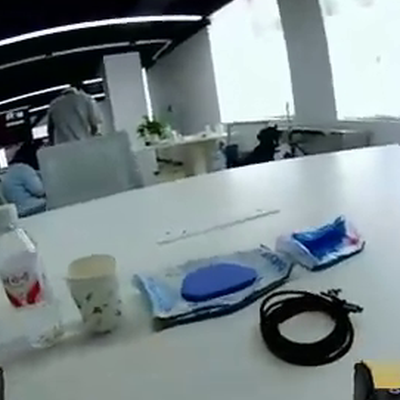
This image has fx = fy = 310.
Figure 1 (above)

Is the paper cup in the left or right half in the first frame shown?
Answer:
Left.
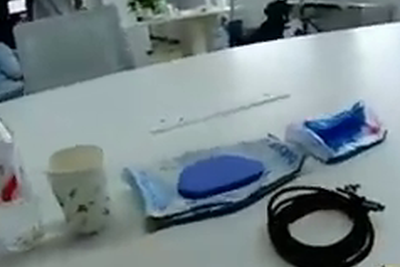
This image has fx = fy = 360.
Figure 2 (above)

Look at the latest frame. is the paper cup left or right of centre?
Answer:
Left.
